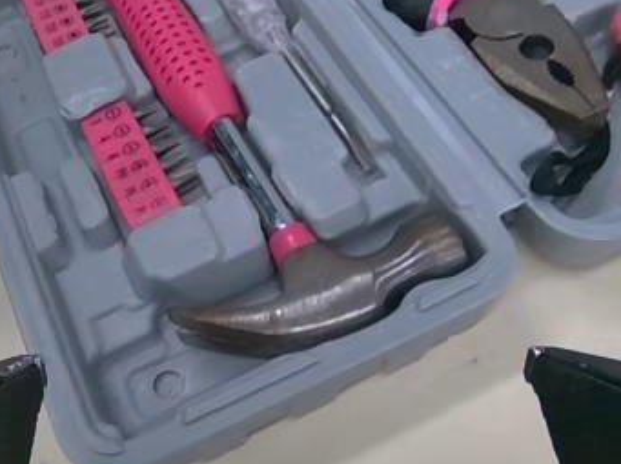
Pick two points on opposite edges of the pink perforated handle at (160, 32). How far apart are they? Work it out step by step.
Actual span ≈ 2.1 cm
Opposite edges: (133, 48), (190, 15)
Span in pixels = sqrt((190 - 133)^2 + (48 - 15)^2) = 66 px
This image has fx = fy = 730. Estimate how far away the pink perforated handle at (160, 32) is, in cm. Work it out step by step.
Depth = focal length * actual span / span in pixels = 730 * 2.1 / 66 = 23.2 cm
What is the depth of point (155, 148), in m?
0.213
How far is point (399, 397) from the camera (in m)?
0.175
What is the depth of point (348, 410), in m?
0.176
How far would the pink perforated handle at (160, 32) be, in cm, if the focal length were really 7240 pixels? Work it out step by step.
Depth = focal length * actual span / span in pixels = 7240 * 2.1 / 66 = 230.4 cm
